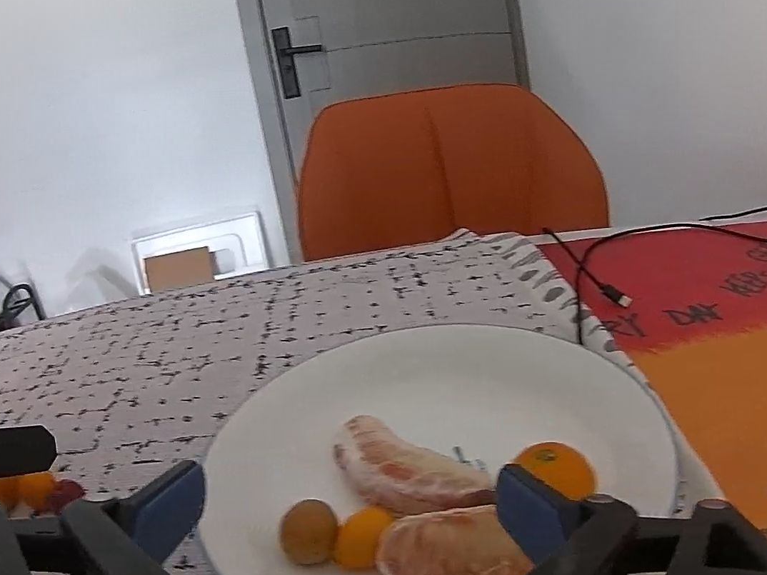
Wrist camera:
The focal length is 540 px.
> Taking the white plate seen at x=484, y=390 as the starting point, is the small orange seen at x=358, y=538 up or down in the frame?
down
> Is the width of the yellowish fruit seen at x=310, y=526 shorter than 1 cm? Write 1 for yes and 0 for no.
0
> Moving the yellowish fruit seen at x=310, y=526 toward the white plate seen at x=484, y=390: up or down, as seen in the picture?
up
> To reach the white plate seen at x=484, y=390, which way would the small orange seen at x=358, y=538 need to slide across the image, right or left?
right
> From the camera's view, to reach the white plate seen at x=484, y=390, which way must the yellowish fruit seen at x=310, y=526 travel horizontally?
right
